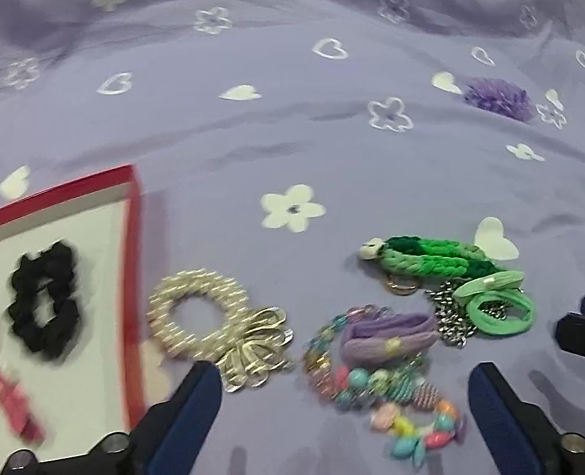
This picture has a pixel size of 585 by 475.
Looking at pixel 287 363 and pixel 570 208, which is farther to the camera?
pixel 570 208

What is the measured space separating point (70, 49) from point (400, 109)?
38.6 cm

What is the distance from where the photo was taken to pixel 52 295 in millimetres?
198

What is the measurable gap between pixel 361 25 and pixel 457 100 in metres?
0.167

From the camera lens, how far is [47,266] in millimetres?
207

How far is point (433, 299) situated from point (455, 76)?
33.0 centimetres

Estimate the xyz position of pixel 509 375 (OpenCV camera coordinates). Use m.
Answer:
(0.117, 0.074, 0.169)

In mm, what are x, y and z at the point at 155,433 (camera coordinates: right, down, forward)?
(-33, 44, 75)

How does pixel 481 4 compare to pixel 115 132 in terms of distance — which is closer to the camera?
pixel 115 132

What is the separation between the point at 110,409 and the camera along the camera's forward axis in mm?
166

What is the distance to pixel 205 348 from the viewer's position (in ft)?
0.606

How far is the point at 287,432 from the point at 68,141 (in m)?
0.323

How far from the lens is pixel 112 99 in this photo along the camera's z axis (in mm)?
332

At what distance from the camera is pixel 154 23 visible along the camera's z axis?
378mm

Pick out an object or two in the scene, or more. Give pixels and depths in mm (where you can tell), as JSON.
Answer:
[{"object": "pearl bracelet", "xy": [200, 317]}, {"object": "purple tie", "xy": [383, 346]}, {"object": "black scrunchie", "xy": [42, 296], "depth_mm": 211}, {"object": "red-rimmed tray", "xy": [135, 232], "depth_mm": 233}, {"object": "green braided keychain", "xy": [429, 257], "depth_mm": 212}, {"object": "chain", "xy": [498, 306]}]

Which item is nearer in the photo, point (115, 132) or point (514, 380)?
point (514, 380)

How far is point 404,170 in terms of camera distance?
28.3 centimetres

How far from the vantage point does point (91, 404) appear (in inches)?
6.60
